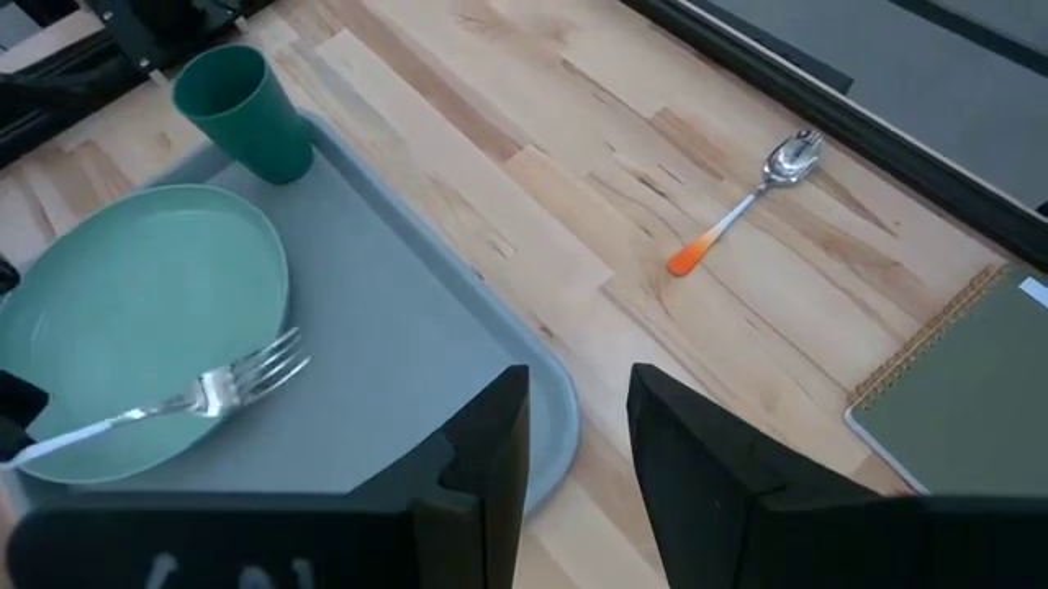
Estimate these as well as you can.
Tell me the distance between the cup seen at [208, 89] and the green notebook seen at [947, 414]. 61.3 centimeters
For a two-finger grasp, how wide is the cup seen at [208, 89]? 7.2 centimeters
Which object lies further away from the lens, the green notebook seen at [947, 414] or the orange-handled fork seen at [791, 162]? the orange-handled fork
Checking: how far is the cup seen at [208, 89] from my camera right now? 44.4 centimeters
